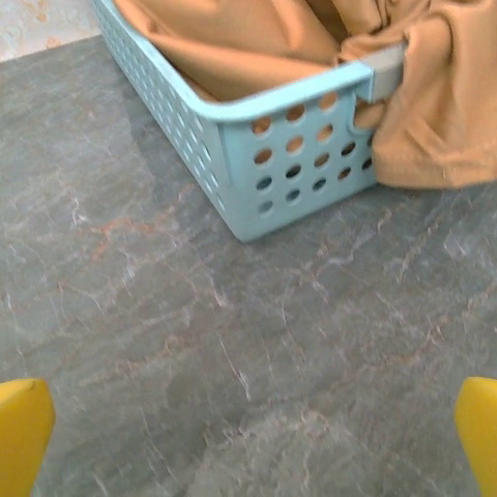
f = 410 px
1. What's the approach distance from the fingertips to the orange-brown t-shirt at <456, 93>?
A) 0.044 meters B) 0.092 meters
B
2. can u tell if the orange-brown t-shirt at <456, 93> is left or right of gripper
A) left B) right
B
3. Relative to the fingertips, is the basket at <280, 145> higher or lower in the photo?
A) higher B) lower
A
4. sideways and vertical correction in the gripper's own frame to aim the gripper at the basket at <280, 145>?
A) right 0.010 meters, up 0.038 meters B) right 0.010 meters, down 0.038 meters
A
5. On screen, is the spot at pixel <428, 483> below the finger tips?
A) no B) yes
B
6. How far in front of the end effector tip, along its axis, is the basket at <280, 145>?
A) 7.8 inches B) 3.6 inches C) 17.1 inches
B
